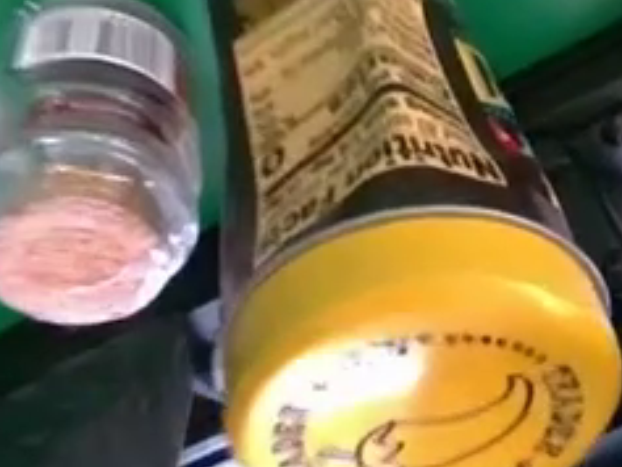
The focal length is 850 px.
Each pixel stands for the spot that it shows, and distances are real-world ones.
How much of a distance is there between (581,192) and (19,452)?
0.128 meters

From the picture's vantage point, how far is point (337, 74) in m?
0.119

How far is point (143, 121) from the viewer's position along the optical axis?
0.150m

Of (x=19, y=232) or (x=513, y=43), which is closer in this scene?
(x=19, y=232)

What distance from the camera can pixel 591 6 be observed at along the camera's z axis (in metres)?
0.185

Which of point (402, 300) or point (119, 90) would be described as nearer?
point (402, 300)

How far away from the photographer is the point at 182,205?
0.485 ft

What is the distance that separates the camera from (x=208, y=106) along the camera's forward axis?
0.621 ft

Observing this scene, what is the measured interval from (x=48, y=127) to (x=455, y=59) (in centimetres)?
6.9

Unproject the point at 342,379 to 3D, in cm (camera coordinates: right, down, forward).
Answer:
(0.4, 1.6, 9.3)

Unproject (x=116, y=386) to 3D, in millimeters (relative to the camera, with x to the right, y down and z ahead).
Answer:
(-19, 15, 85)

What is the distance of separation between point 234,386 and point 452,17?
0.243 ft

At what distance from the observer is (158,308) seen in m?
0.211

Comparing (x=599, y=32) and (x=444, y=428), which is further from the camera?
(x=599, y=32)

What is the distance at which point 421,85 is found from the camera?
113 millimetres

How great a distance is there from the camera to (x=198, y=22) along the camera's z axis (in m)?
0.179

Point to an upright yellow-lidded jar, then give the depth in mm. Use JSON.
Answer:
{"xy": [415, 345], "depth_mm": 90}

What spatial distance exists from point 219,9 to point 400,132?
0.067 meters

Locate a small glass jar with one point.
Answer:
[82, 163]
